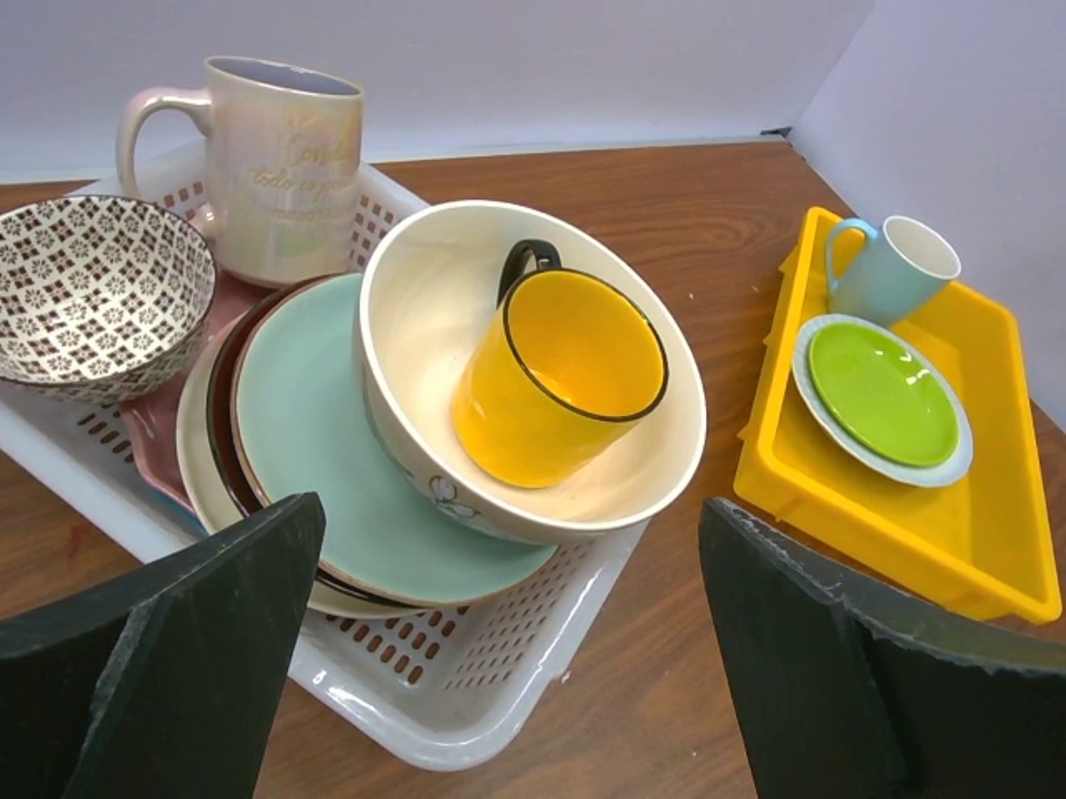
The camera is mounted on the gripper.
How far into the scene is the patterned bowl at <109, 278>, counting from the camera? 13.8 inches
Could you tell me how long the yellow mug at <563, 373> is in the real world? 4.5 inches
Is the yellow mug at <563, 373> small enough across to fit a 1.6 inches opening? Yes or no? no
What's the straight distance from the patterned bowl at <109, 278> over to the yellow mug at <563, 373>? 10.0 inches
